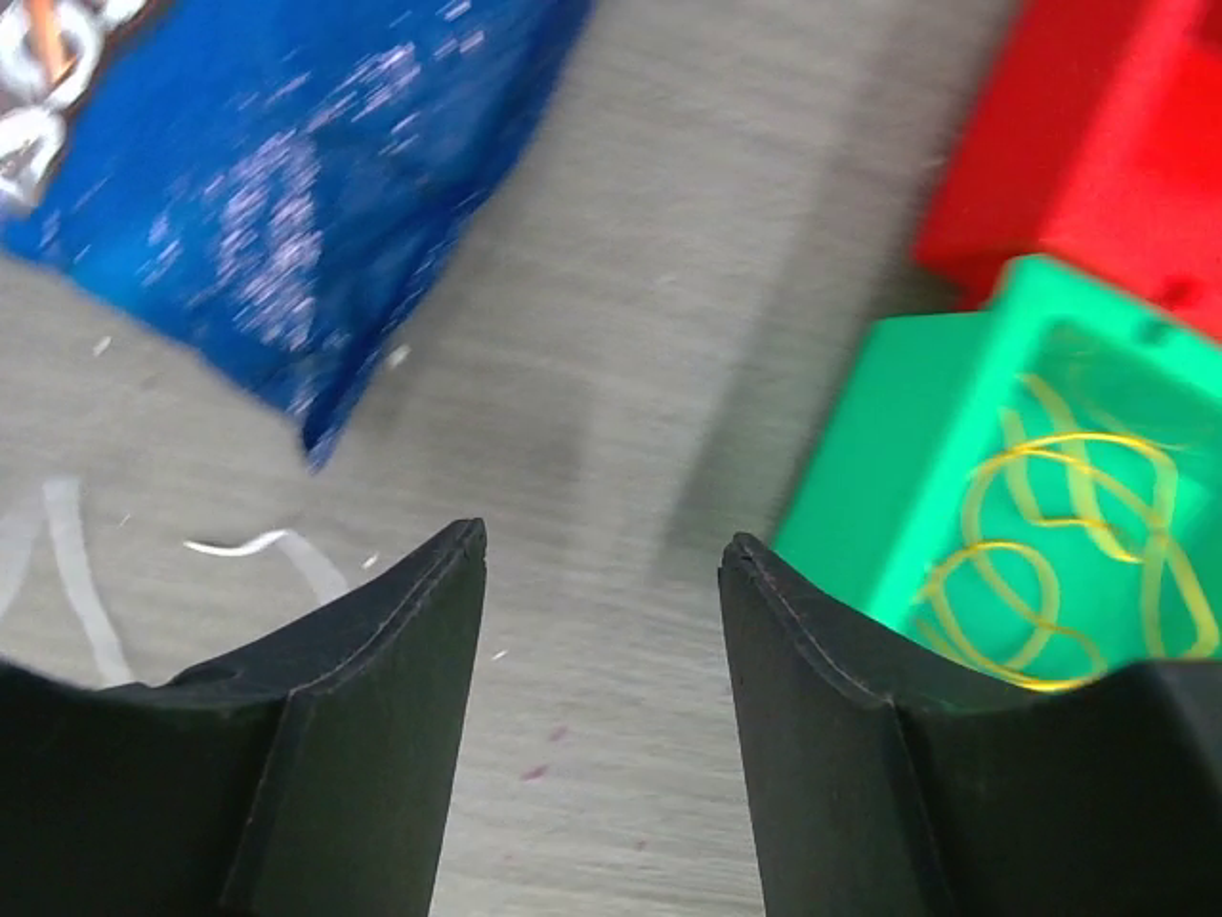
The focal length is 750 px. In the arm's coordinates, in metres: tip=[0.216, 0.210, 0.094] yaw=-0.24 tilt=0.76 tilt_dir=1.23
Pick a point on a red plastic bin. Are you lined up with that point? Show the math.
Red plastic bin: at (1089, 161)
Where the gripper would land if lowered straight down: (577, 484)
Error right in the picture ~ 0.103 m
Error up in the picture ~ 0.080 m
Picture right, in the arm's axes = (cos(yaw), sin(yaw)) = (cos(-0.24), sin(-0.24)) = (0.971, -0.238)
Picture up, in the arm's axes = (-sin(yaw), cos(yaw)) = (0.238, 0.971)
Move = error right * picture right + error up * picture up = 0.103 * (0.971, -0.238) + 0.080 * (0.238, 0.971) = (0.119, 0.053) m
Target = tip + move = (0.216, 0.210) + (0.119, 0.053) = (0.335, 0.263) m
Distance to move = sqrt(0.119**2 + 0.053**2) = 0.130 m
Lined up (within 0.02 m)? 0.130 >= 0.02, so no
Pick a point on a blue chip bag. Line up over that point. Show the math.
Blue chip bag: at (260, 176)
Where the gripper would land if lowered straight down: (577, 484)
Error right in the picture ~ -0.078 m
Error up in the picture ~ 0.080 m
Picture right, in the arm's axes = (cos(yaw), sin(yaw)) = (cos(-0.24), sin(-0.24)) = (0.971, -0.238)
Picture up, in the arm's axes = (-sin(yaw), cos(yaw)) = (0.238, 0.971)
Move = error right * picture right + error up * picture up = -0.078 * (0.971, -0.238) + 0.080 * (0.238, 0.971) = (-0.057, 0.096) m
Target = tip + move = (0.216, 0.210) + (-0.057, 0.096) = (0.159, 0.306) m
Distance to move = sqrt((-0.057)**2 + 0.096**2) = 0.112 m
Lined up before moving (within 0.02 m)? 0.112 >= 0.02, so no
